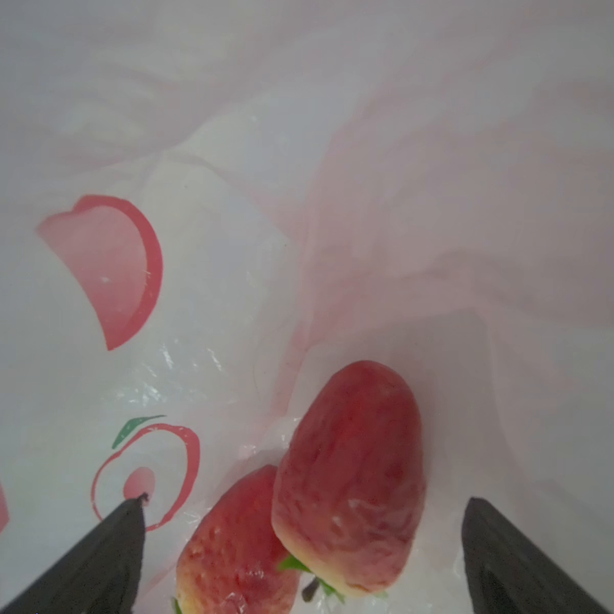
Find the distance between the big strawberry at 349,502 and the camera. Answer: It's roughly 104mm from the lens.
Would you mind estimating how wide the big strawberry at 349,502 is? Answer: Something like 47mm.
